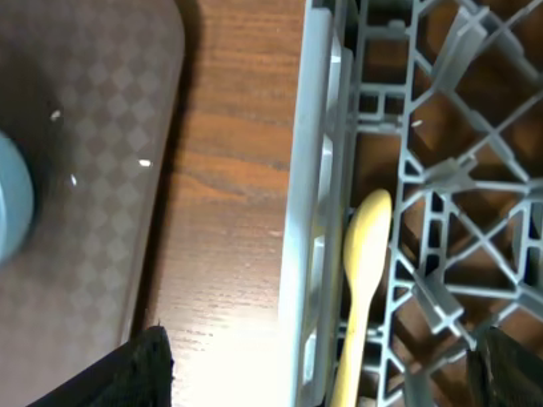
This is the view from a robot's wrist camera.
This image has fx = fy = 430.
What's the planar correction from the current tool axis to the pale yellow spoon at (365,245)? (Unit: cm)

Shift 2.4 cm to the right and 3.5 cm down.

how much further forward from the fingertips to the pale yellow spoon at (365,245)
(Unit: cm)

11.4 cm more.

